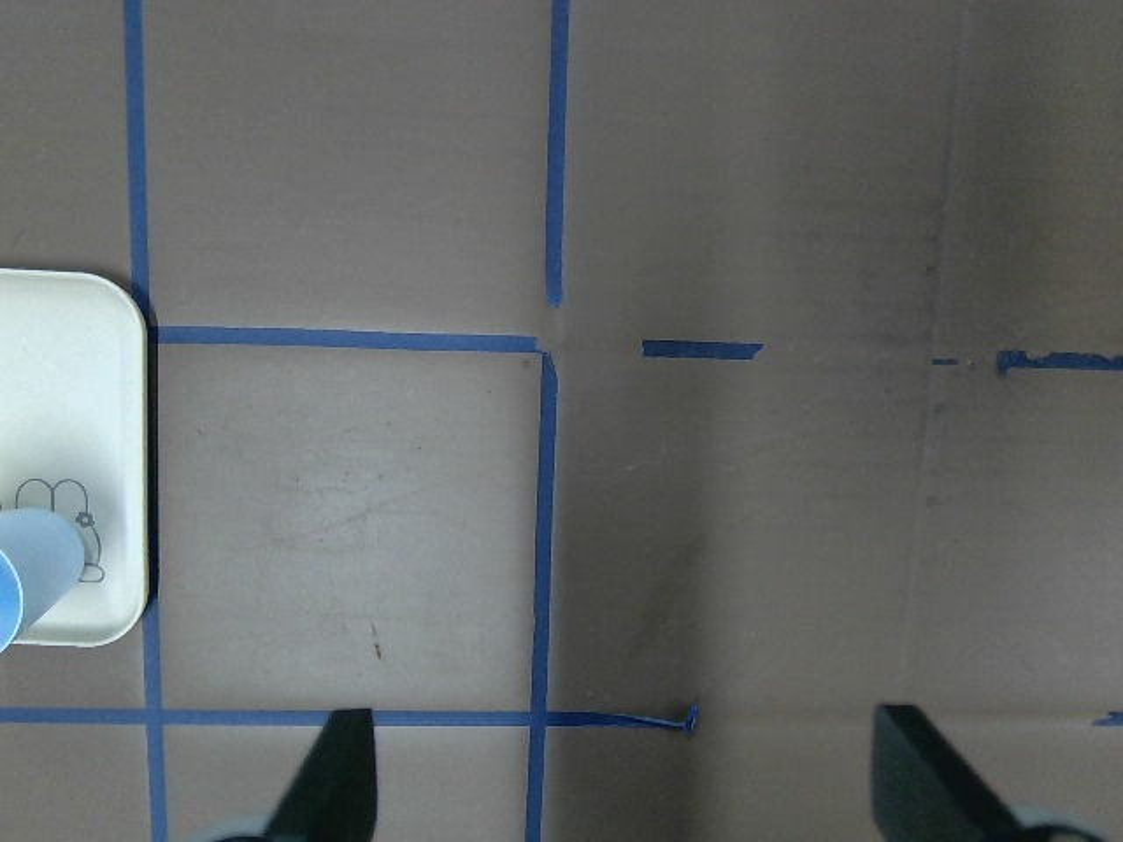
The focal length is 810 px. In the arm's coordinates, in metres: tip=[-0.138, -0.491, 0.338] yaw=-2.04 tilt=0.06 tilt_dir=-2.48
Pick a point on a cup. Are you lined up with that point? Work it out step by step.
Cup: at (41, 542)
Spot straight below the gripper: (557, 447)
Gap right in the image ≈ -0.285 m
Gap up in the image ≈ -0.040 m
Image right, in the arm's axes = (cos(yaw), sin(yaw)) = (cos(-2.04), sin(-2.04)) = (-0.452, -0.892)
Image up, in the arm's axes = (-sin(yaw), cos(yaw)) = (0.892, -0.452)
Move = gap right * image right + gap up * image up = -0.285 * (-0.452, -0.892) + (-0.040) * (0.892, -0.452) = (0.093, 0.272) m
Target = tip + move = (-0.138, -0.491) + (0.093, 0.272) = (-0.045, -0.219) m
Length of the move = sqrt(0.093^2 + 0.272^2) = 0.287 m
Lined up (within 0.02 m)? 0.287 >= 0.02, so no
